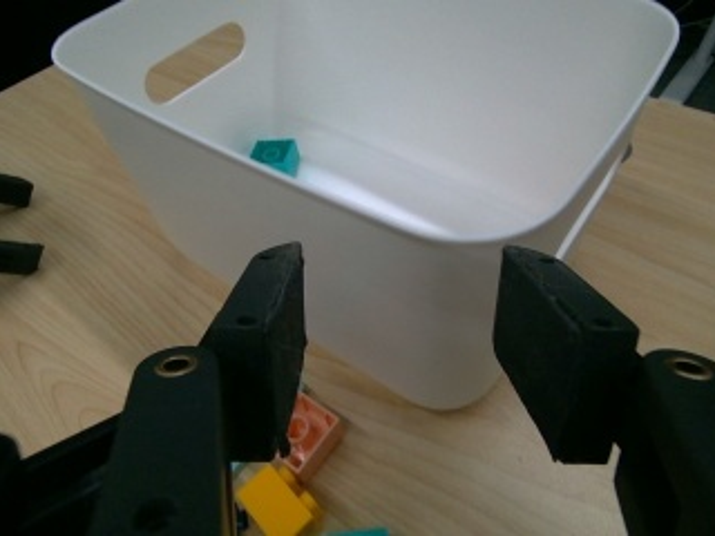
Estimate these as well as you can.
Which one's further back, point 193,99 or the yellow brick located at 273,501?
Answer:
point 193,99
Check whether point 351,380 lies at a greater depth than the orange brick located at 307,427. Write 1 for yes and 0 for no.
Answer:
1
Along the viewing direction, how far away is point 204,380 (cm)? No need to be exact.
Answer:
7
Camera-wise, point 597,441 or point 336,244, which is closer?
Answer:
point 597,441
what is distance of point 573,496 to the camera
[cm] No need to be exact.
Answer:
23
